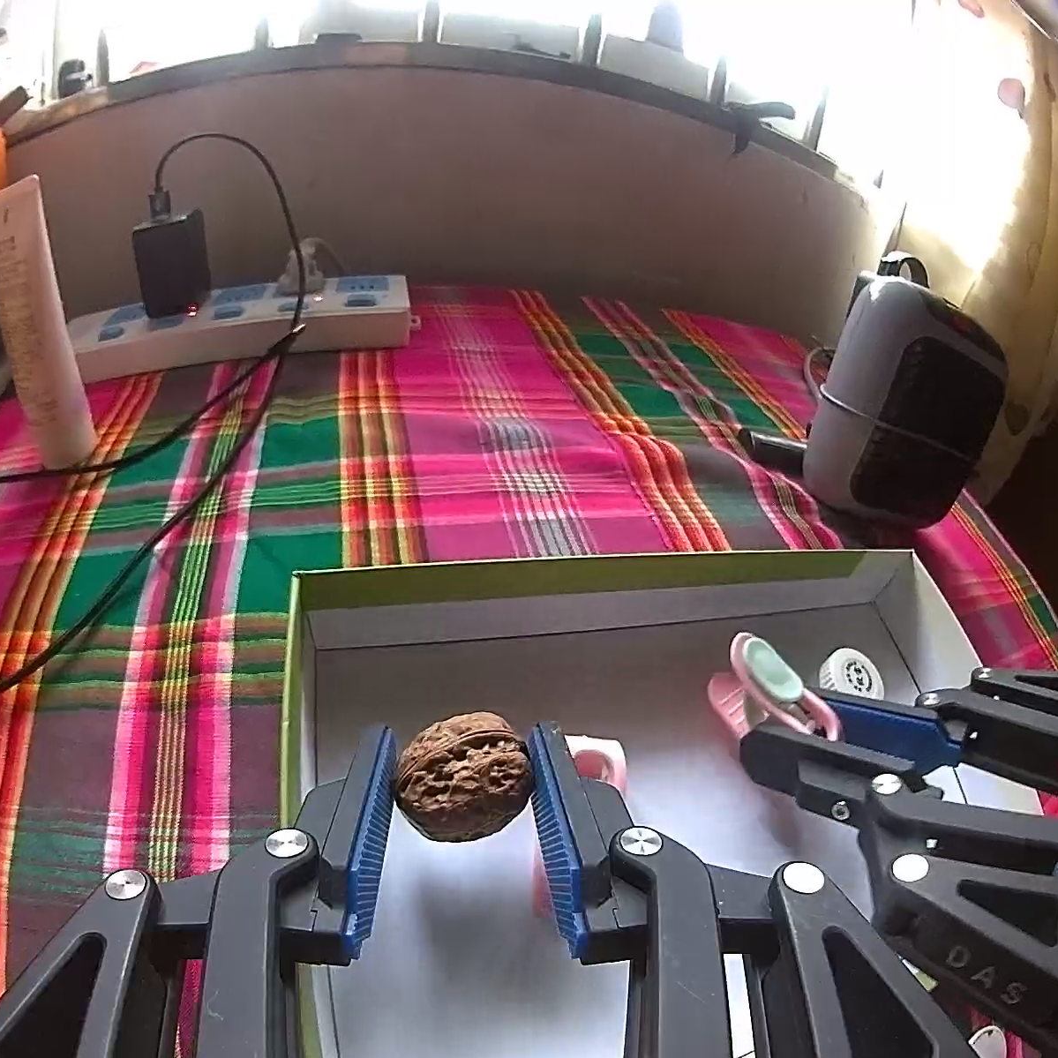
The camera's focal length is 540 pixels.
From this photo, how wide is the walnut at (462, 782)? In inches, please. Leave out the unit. 1.1
